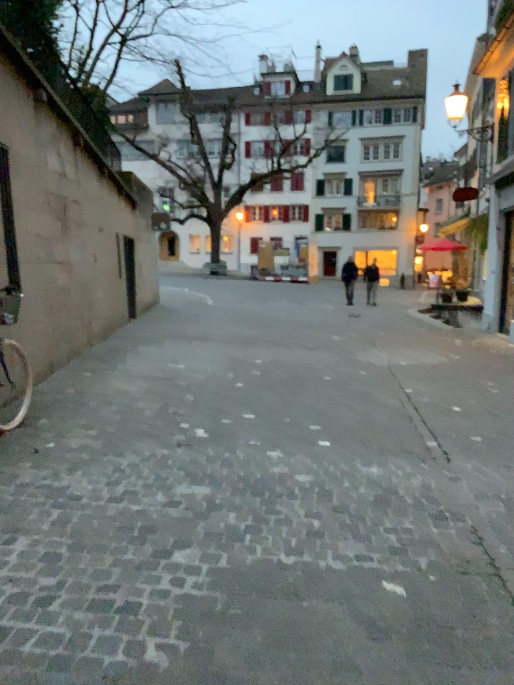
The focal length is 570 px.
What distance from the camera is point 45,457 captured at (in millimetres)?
3814

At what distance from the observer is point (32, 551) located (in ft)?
8.55

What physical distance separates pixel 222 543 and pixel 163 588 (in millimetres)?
463

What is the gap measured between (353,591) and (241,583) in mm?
472

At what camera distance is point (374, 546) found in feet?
9.19

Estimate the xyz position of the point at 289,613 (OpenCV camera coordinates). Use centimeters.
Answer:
(13, 109, 224)

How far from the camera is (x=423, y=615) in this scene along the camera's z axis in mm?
2250

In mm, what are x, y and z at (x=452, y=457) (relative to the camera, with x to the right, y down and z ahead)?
(1434, 895, 4176)

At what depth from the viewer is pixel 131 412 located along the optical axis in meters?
5.00

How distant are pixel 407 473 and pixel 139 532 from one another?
1879mm

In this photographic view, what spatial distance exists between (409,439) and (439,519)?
1.46 m

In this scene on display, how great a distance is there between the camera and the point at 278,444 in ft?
14.2

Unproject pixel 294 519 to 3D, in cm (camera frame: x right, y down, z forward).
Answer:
(21, 99, 307)

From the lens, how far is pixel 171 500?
127 inches

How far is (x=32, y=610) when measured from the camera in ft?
7.17

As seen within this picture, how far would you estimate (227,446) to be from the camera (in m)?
4.21
